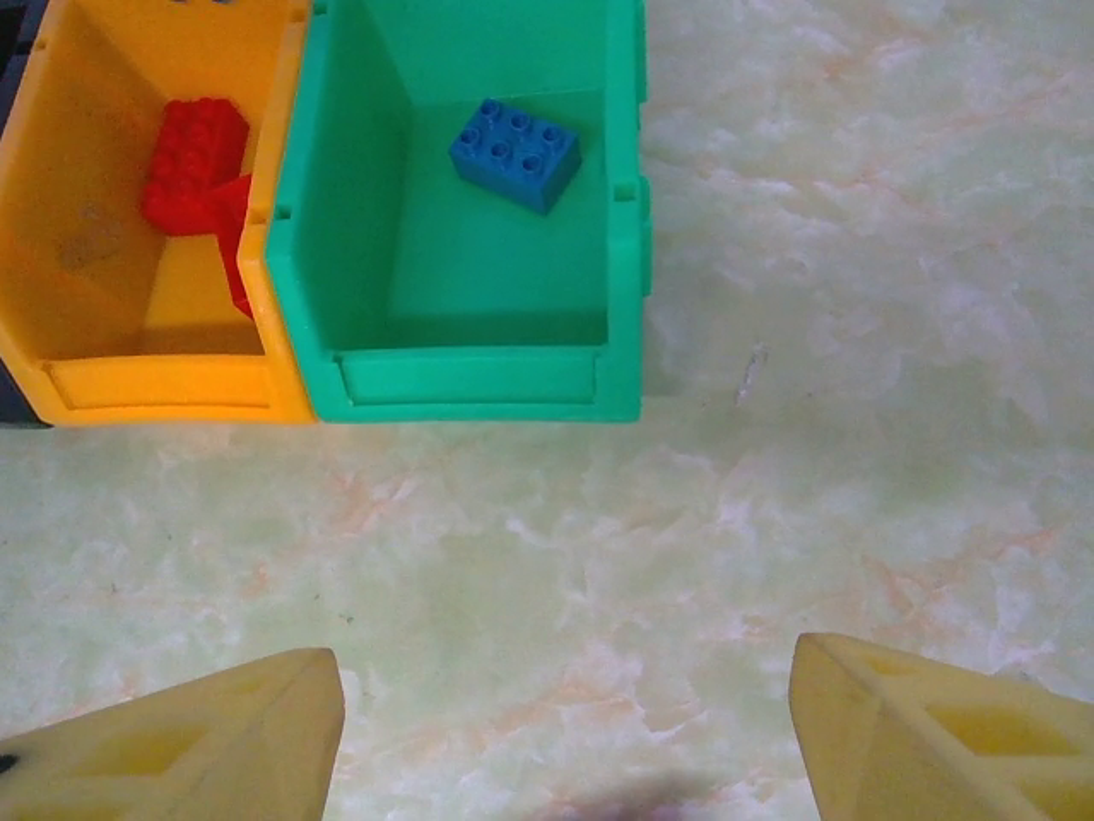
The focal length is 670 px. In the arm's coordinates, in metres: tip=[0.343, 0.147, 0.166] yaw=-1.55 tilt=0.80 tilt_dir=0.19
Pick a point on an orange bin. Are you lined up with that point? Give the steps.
Orange bin: at (123, 329)
Spot straight below the gripper: (639, 661)
Error right in the picture: about -0.219 m
Error up in the picture: about 0.143 m
Picture right, in the arm's axes = (cos(yaw), sin(yaw)) = (cos(-1.55), sin(-1.55)) = (0.021, -1.000)
Picture up, in the arm's axes = (-sin(yaw), cos(yaw)) = (1.000, 0.021)
Move = error right * picture right + error up * picture up = -0.219 * (0.021, -1.000) + 0.143 * (1.000, 0.021) = (0.138, 0.222) m
Target = tip + move = (0.343, 0.147) + (0.138, 0.222) = (0.481, 0.369) m
Length of the move = sqrt(0.138^2 + 0.222^2) = 0.261 m
Lined up (within 0.02 m)? 0.261 >= 0.02, so no
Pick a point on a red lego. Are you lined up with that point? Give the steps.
Red lego: at (202, 132)
Spot straight below the gripper: (639, 661)
Error right in the picture: about -0.185 m
Error up in the picture: about 0.235 m
Picture right, in the arm's axes = (cos(yaw), sin(yaw)) = (cos(-1.55), sin(-1.55)) = (0.021, -1.000)
Picture up, in the arm's axes = (-sin(yaw), cos(yaw)) = (1.000, 0.021)
Move = error right * picture right + error up * picture up = -0.185 * (0.021, -1.000) + 0.235 * (1.000, 0.021) = (0.231, 0.190) m
Target = tip + move = (0.343, 0.147) + (0.231, 0.190) = (0.574, 0.337) m
Length of the move = sqrt(0.231^2 + 0.190^2) = 0.299 m
Lined up (within 0.02 m)? 0.299 >= 0.02, so no
